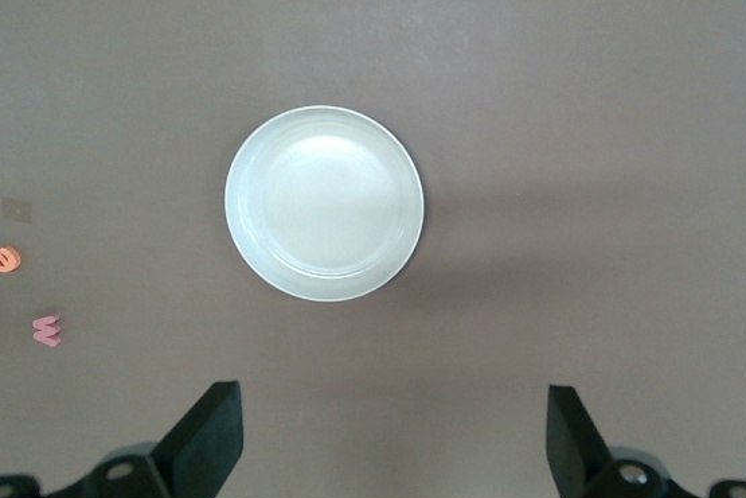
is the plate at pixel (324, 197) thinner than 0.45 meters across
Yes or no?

yes

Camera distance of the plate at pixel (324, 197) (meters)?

about 0.535 meters

